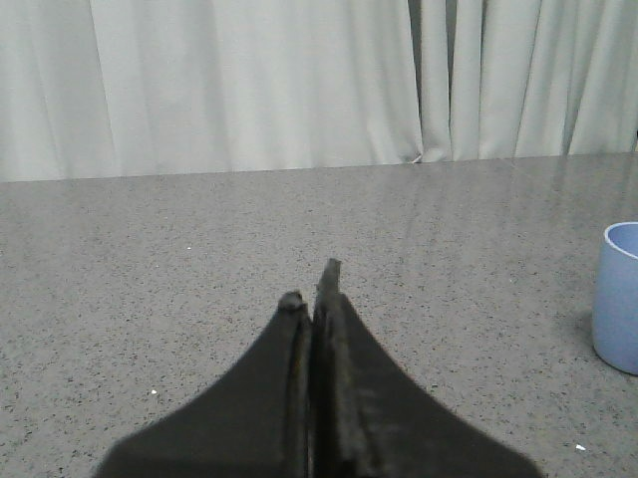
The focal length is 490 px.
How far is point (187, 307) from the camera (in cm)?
48.2
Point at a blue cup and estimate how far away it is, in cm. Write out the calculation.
Position in the image: (616, 283)
Edge pixels: (615, 224), (615, 366)
Span in pixels = 366 - 224 = 142 px
Actual span ≈ 11.4 cm
Depth = focal length * actual span / span in pixels = 490 * 11.4 / 142 = 39.3 cm
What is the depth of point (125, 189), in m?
0.771
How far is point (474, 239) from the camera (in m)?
0.609
